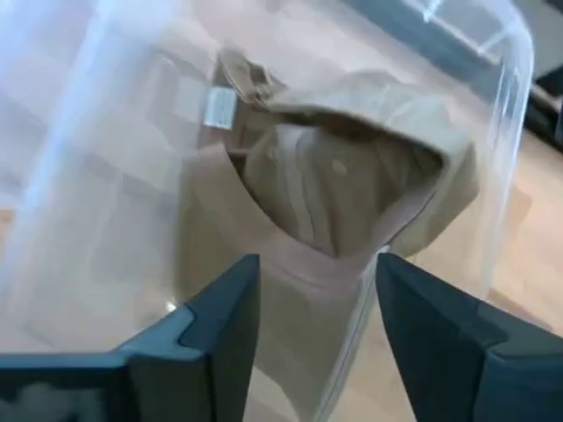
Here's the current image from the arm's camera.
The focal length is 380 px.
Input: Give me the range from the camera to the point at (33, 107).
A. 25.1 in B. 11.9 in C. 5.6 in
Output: B.
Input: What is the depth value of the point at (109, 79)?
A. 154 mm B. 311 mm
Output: B.
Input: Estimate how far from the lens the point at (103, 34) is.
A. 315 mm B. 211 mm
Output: A.
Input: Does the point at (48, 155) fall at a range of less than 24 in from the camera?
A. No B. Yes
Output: B.
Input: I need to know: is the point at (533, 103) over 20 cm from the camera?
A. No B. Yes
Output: B.
